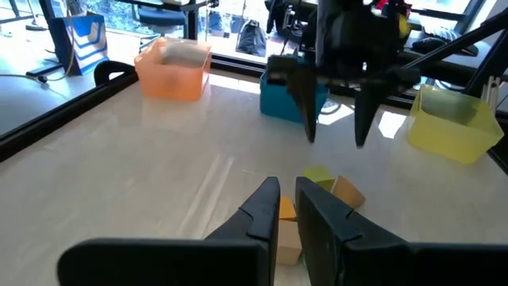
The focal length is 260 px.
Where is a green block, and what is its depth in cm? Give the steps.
Position in the image: (318, 173)
Endpoints: (307, 166), (333, 183)
Size in the image = √((333 - 307)² + (183 - 166)²) = 31 px
Physical size ≈ 4.1 cm
Depth = focal length × physical size / size in the image = 260 × 4.1 / 31 = 34.4 cm
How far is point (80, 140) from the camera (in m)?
0.372
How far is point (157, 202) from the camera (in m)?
0.297
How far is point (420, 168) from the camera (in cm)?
41.5
